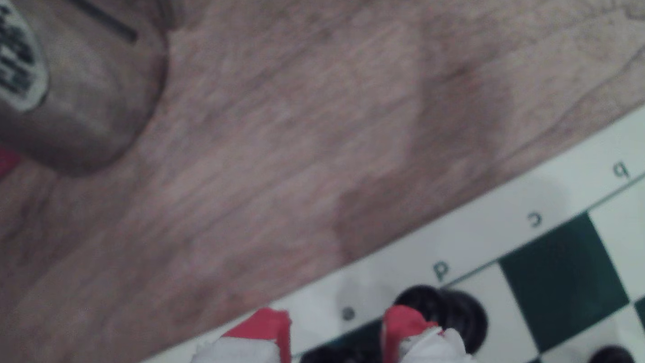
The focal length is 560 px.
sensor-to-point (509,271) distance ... 0.18 m
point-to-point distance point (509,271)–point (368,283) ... 0.05 m
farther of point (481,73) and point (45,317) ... Point (45,317)
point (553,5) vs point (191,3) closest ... Point (553,5)
